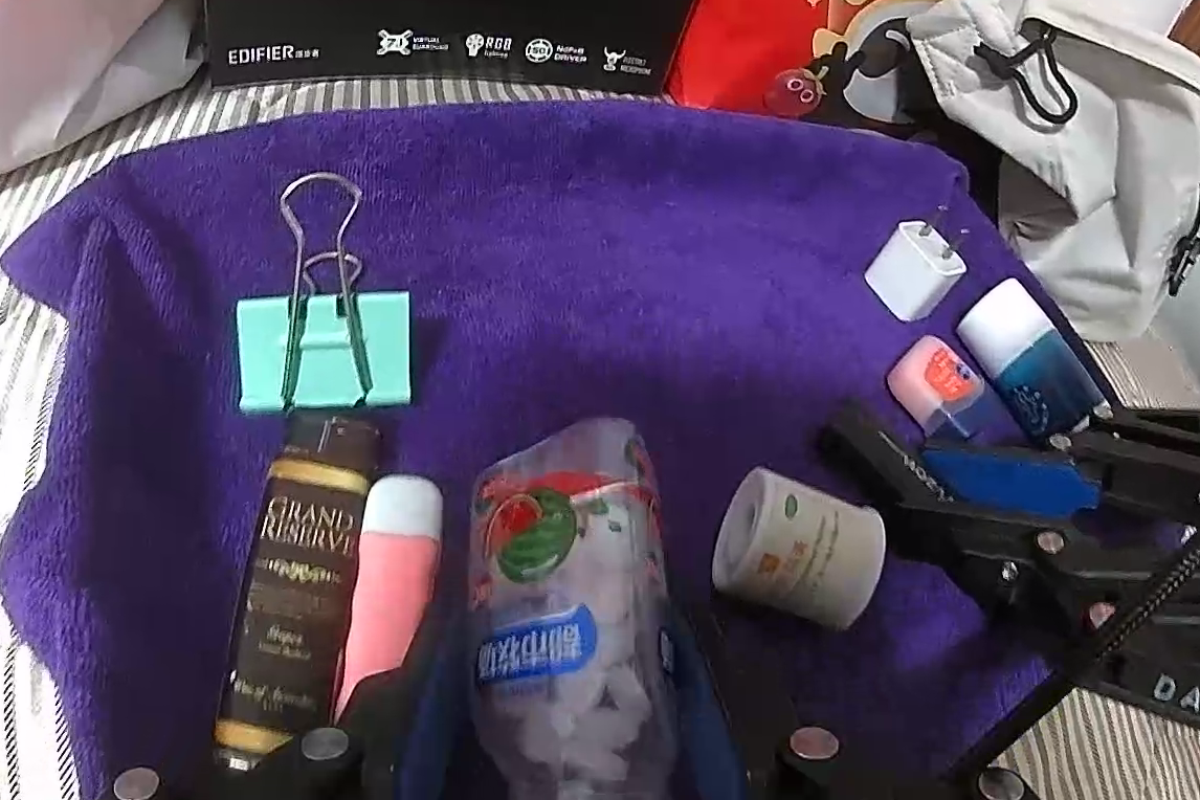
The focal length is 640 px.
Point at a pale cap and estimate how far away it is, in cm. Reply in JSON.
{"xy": [402, 506], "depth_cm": 12.6}
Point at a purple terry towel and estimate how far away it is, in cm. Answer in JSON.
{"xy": [579, 256], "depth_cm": 19.1}
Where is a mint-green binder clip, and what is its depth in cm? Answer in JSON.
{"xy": [325, 350], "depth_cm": 13.8}
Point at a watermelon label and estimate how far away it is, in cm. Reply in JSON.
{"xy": [569, 622], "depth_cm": 9.9}
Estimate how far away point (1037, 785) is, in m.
0.137
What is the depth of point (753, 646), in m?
0.140
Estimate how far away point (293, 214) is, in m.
0.158
